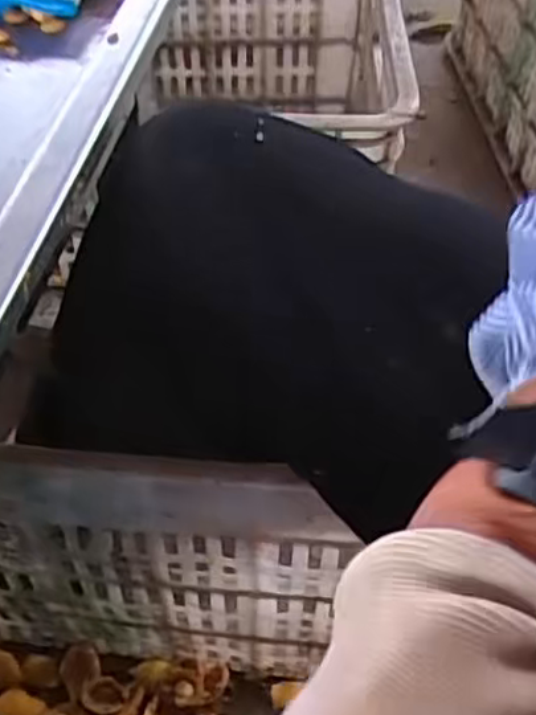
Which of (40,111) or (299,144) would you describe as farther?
(40,111)

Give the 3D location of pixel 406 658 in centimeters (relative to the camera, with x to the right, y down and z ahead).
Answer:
(3.1, 6.8, 19.0)

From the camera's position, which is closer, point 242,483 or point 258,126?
point 258,126

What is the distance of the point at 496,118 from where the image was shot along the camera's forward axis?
3.851 feet

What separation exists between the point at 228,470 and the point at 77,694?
29.4cm

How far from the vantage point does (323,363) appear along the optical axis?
348 millimetres

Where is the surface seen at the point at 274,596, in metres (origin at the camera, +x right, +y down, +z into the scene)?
(0.004, 0.158, 0.555)

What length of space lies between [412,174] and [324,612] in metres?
0.707

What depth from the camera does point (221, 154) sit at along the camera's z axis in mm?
352

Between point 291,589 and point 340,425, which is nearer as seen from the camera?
point 340,425

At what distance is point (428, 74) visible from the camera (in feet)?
4.422

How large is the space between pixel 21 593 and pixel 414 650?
18.18 inches

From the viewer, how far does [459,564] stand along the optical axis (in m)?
0.209

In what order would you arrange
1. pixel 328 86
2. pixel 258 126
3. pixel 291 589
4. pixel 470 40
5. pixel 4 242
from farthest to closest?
1. pixel 470 40
2. pixel 328 86
3. pixel 291 589
4. pixel 258 126
5. pixel 4 242

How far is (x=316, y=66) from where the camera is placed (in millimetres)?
1086

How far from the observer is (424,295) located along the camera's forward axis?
1.103 feet

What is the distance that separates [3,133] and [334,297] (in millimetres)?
226

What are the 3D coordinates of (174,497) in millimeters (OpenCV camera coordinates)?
(-53, 78, 471)

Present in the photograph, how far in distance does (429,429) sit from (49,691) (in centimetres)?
43.4

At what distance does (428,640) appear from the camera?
19.4cm

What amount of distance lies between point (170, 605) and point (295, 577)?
0.104 m

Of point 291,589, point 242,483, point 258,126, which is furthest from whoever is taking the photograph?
point 291,589

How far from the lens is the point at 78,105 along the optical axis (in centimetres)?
37.4
